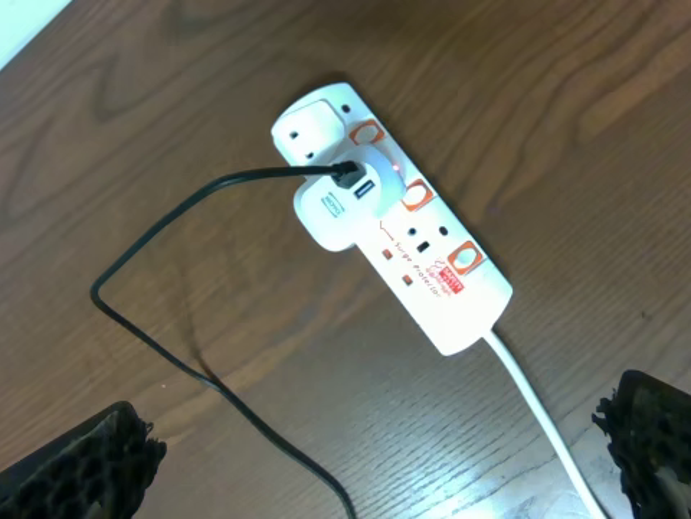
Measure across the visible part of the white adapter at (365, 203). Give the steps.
Actual size ≈ 20.6 cm
Opposite edges: (288, 108), (476, 339)
Apparent size = sqrt((476 - 288)^2 + (339 - 108)^2) = 298 px
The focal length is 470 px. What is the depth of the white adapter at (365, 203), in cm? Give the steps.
Distance = focal length * actual size / apparent size = 470 * 20.6 / 298 = 32.5 cm
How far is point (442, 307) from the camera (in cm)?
31.5
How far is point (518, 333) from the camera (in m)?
0.33
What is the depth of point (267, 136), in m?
0.36
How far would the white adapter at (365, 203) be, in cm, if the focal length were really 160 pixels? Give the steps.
Distance = focal length * actual size / apparent size = 160 * 20.6 / 298 = 11.1 cm
